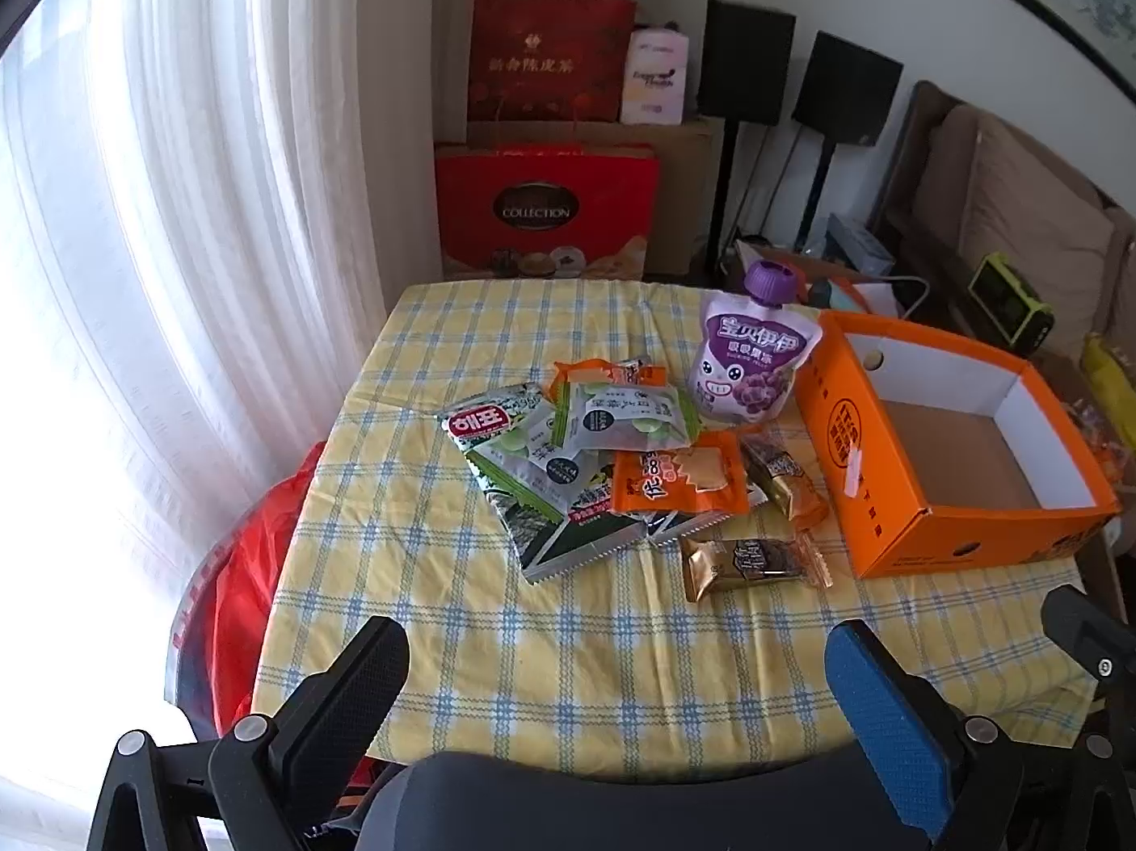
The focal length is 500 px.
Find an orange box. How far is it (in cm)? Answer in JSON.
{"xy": [972, 467], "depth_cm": 34.4}
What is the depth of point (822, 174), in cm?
85.6
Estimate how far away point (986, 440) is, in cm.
36.9
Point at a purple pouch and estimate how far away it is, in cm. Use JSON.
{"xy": [756, 343], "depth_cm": 29.9}
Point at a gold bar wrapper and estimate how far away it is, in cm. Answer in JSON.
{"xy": [742, 562], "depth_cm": 24.9}
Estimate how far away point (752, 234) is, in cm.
106.7
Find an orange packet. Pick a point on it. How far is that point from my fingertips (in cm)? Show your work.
Where the fingertips would meet: at (614, 609), depth ≈ 13.1 cm
Orange packet: at (653, 481), depth ≈ 27.8 cm
Ahead = object depth − fingertip depth = 27.8 − 13.1 = 14.7 cm
Right of the fingertips ≈ 2.1 cm
Down from the fingertips ≈ -3.4 cm
Total distance = √(ahead² + right² + down²) = √(14.7² + 2.1² + (-3.4)²) = 15.2 cm
